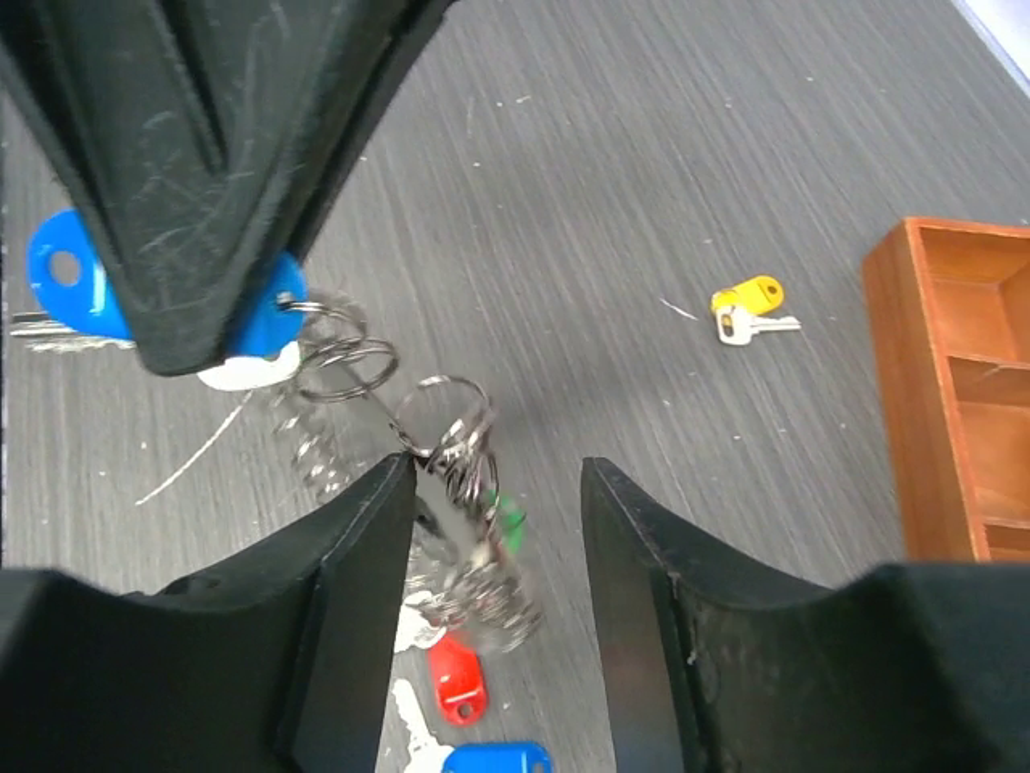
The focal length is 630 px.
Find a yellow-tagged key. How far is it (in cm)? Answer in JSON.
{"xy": [760, 293], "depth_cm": 38.1}
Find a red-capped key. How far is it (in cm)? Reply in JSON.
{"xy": [456, 672], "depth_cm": 29.1}
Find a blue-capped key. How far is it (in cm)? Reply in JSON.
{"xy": [84, 305], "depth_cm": 10.7}
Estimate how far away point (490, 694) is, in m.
0.291
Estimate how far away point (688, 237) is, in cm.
39.8
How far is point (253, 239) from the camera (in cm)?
10.0
